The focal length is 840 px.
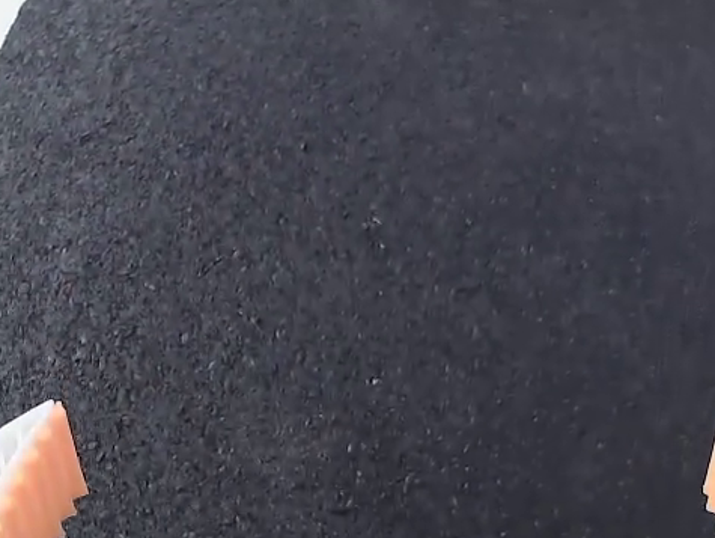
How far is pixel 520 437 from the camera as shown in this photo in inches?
7.22

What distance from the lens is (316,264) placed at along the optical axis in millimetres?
203

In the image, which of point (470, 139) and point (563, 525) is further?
point (470, 139)

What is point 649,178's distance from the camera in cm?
21.8

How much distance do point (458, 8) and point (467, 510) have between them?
0.152 meters

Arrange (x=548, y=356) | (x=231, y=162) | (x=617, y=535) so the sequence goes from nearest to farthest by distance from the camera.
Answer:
(x=617, y=535) < (x=548, y=356) < (x=231, y=162)

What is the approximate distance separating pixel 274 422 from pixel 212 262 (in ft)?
0.144

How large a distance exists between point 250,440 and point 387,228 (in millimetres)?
63

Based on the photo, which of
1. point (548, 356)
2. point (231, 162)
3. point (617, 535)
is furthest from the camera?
point (231, 162)

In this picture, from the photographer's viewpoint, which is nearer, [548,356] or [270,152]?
[548,356]

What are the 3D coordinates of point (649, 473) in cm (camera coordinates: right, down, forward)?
(6.8, 4.8, 17.9)

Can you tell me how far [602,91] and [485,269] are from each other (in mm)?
73

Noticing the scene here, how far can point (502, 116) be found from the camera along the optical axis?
8.89 inches

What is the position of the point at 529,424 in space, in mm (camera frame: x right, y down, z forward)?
(39, 35, 185)

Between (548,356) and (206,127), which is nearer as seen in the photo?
(548,356)

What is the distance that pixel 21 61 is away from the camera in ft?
0.771

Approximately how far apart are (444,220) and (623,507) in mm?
84

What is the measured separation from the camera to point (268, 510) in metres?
0.174

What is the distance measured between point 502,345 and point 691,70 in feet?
0.385

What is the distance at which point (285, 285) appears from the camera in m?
0.200

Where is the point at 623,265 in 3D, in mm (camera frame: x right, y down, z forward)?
(68, -1, 204)

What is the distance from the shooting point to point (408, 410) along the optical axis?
186mm

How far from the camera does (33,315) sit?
0.639 ft
